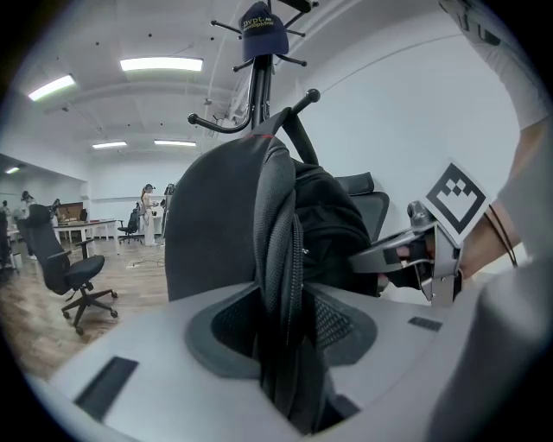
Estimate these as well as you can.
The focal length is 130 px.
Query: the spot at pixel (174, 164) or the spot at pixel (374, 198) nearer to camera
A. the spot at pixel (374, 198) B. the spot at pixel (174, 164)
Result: A. the spot at pixel (374, 198)
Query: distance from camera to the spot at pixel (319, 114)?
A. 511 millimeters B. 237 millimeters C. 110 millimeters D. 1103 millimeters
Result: D. 1103 millimeters
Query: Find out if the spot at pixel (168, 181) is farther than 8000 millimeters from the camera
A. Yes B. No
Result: B. No
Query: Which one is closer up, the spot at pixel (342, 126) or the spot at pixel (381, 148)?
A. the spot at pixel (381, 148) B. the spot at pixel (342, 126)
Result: A. the spot at pixel (381, 148)
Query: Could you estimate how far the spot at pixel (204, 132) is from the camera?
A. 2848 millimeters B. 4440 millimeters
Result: A. 2848 millimeters
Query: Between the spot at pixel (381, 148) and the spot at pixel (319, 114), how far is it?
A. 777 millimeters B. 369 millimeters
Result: A. 777 millimeters
